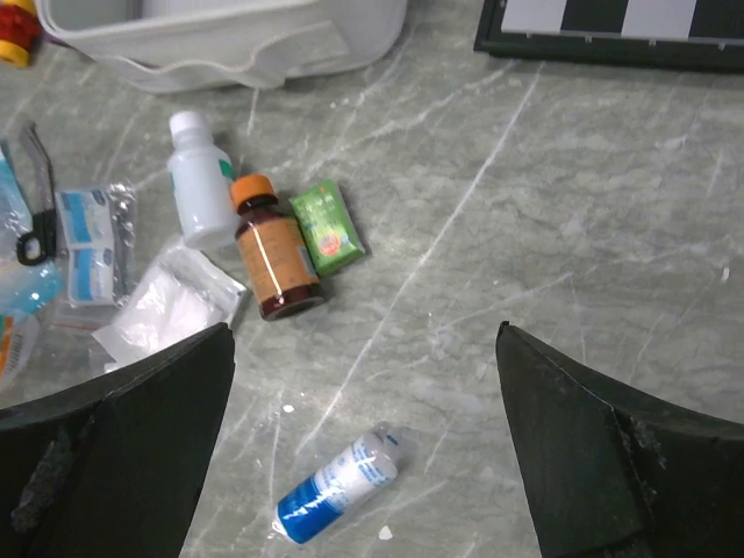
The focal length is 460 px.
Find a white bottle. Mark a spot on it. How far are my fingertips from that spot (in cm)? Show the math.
Where the fingertips would meet: pixel (364, 333), depth ≈ 14.9 cm
White bottle: pixel (200, 167), depth ≈ 32.4 cm
Ahead = object depth − fingertip depth = 32.4 − 14.9 = 17.5 cm
Right of the fingertips ≈ -12.3 cm
Down from the fingertips ≈ -9.6 cm
Straight-line distance = √(ahead² + right² + down²) = √(17.5² + (-12.3)² + (-9.6)²) = 23.4 cm
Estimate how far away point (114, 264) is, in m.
0.384
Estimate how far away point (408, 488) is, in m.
0.301
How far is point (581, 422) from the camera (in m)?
0.086
